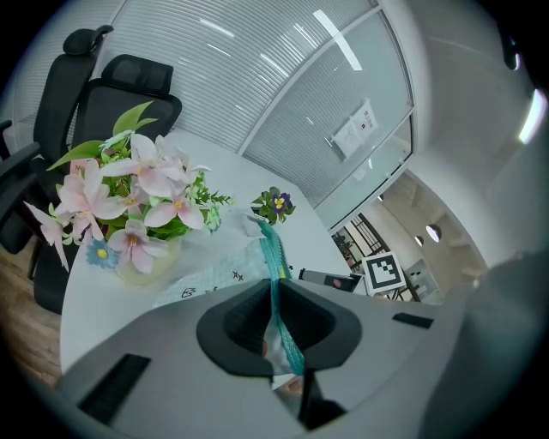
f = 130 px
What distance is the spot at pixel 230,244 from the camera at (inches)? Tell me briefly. The estimated depth of the spot at pixel 230,244 from the camera is 12.1 inches.
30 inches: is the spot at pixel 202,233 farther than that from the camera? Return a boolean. false
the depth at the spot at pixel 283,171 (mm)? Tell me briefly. The spot at pixel 283,171 sits 1019 millimetres from the camera.
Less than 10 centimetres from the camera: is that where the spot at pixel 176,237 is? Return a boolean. false
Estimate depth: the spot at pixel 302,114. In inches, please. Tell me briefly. Seen from the camera, the spot at pixel 302,114 lies at a depth of 28.3 inches.
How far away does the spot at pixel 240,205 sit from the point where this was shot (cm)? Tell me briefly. Along the camera's viewing axis, the spot at pixel 240,205 is 44.0 centimetres out.
